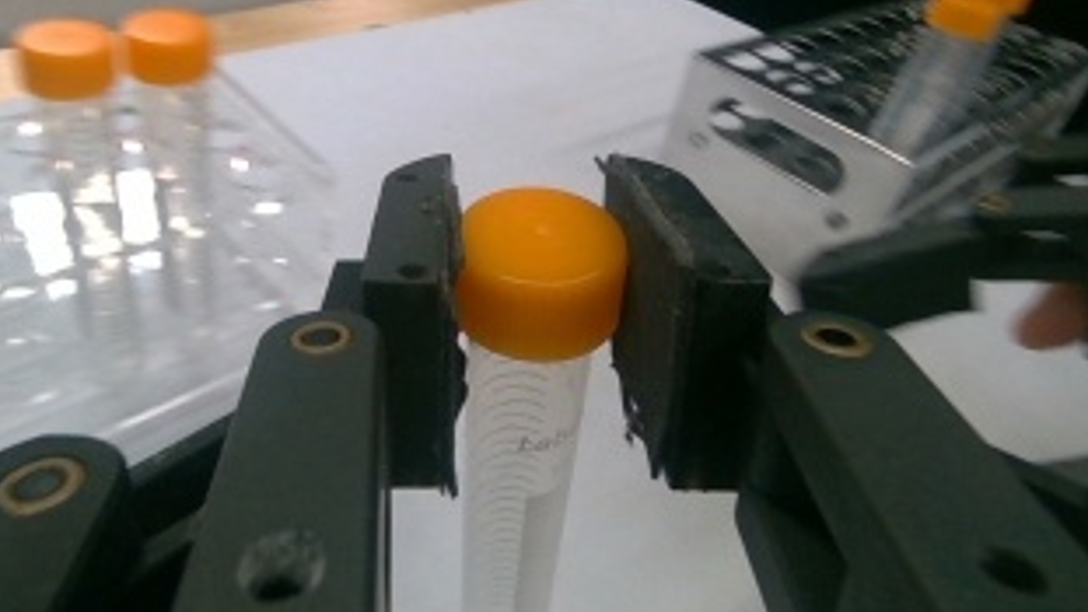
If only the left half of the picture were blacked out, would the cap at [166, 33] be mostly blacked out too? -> Yes.
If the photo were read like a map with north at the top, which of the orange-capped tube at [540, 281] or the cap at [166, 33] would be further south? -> The orange-capped tube.
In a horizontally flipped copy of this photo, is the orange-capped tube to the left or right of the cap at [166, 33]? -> Left.
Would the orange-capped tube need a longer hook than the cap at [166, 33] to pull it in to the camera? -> No.
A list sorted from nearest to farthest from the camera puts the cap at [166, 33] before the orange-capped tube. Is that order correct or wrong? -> Wrong.
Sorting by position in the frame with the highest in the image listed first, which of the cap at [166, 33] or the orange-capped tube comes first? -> The cap.
